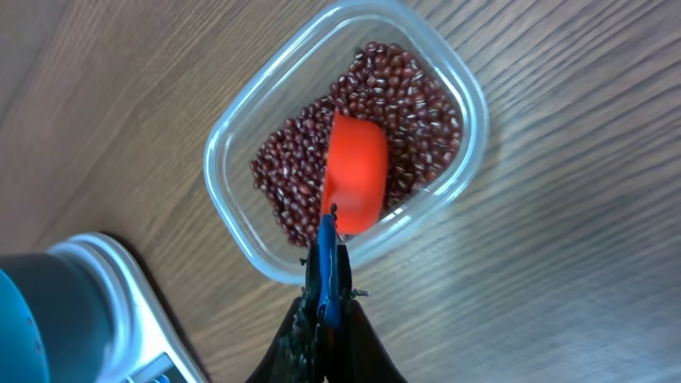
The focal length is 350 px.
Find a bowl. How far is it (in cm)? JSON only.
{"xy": [313, 57], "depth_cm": 19.8}
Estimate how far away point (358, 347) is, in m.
0.065
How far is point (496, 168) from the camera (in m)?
0.219
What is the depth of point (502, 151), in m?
0.217
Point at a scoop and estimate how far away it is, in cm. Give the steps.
Pixel: (355, 176)
Edges: (326, 171), (385, 179)
Size in the image = √((385 - 326)² + (179 - 171)²) = 60 px
Physical size ≈ 2.9 cm
Depth = focal length × physical size / size in the image = 350 × 2.9 / 60 = 16.9 cm
